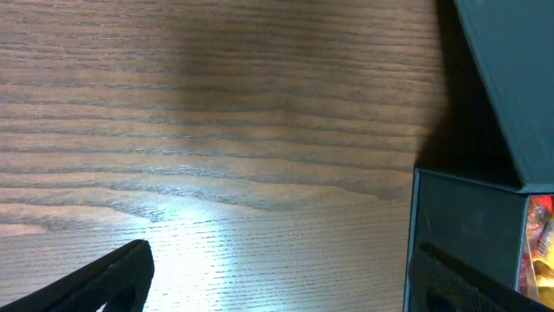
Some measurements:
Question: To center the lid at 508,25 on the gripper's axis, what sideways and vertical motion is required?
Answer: To line the gripper up with the lid at 508,25 in its own frame, it should move 14.1 cm to the right and 6.9 cm up.

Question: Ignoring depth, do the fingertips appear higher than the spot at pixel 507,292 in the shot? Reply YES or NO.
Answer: YES.

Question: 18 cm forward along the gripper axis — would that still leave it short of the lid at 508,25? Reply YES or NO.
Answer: NO.

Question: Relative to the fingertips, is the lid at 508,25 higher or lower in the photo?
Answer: The lid at 508,25 is higher in the photo.

